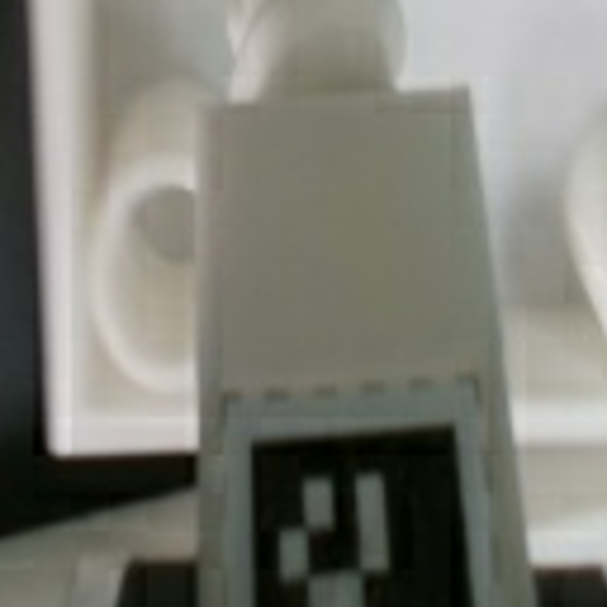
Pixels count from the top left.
Prompt: Tell me the distance from the camera to point <595, 45>.
Response: 0.181 m

Prompt: Depth reading at point <177, 500>?
Response: 0.210 m

Prompt: Camera distance of point <514, 125>?
Response: 0.185 m

Prompt: Estimate the distance from the camera to point <590, 372>.
Response: 0.182 m

Prompt: What's the depth of point <433, 54> in this frame?
Response: 0.178 m

Prompt: Please report the distance between the lens and point <120, 258>.
Response: 0.166 m

